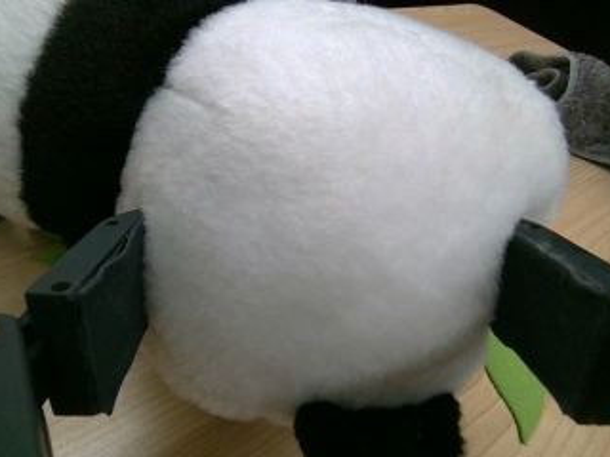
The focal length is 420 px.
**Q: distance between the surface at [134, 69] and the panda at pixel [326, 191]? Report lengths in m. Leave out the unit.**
0.066

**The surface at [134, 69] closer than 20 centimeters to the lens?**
Yes.

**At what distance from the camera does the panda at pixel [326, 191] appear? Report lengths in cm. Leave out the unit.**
8.1

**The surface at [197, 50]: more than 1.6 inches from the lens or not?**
Yes.

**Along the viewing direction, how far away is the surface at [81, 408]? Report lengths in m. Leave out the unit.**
0.068

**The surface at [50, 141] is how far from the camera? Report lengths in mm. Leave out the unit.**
112

